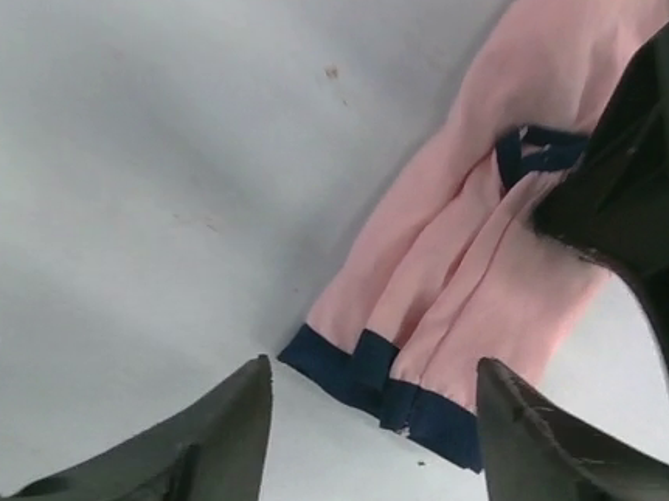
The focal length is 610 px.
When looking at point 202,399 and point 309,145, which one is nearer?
point 202,399

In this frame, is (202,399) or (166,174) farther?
(166,174)

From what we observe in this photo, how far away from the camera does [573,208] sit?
0.186 metres

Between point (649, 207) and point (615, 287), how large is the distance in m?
0.091

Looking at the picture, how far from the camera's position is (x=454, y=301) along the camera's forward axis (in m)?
0.205

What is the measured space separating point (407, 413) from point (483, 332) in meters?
0.039

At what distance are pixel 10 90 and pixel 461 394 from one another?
17.3 cm

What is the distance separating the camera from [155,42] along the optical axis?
0.201m

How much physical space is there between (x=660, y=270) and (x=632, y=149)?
42 millimetres

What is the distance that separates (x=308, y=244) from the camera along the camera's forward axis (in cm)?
21.1

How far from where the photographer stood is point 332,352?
208 mm

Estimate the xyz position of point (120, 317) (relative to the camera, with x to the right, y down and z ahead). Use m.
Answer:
(-0.070, 0.022, 0.202)

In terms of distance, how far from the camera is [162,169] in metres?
0.202

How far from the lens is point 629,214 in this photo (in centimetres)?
15.9

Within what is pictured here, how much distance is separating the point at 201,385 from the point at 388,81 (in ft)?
0.402

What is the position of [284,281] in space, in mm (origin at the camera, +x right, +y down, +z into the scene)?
(-17, 11, 210)

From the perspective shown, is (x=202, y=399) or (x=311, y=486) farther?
(x=311, y=486)

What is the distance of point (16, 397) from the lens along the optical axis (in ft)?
0.649

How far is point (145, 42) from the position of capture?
200 mm

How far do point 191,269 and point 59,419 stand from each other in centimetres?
6.5

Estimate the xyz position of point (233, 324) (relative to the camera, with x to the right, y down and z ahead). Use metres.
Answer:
(-0.034, 0.026, 0.208)
